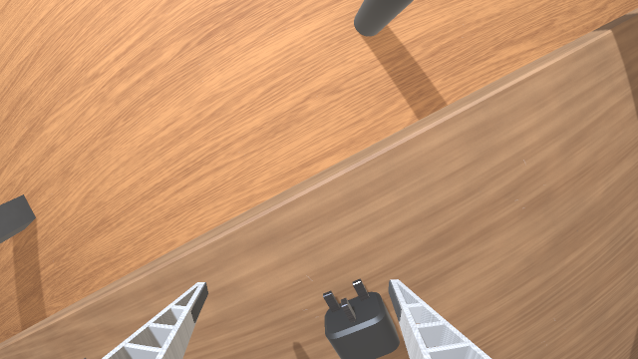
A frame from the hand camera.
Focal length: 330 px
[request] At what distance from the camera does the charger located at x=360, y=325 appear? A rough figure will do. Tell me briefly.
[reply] 20 cm.
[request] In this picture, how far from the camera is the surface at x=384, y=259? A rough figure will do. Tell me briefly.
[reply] About 22 cm.
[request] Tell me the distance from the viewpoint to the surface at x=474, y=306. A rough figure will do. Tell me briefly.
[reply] That's 23 cm.
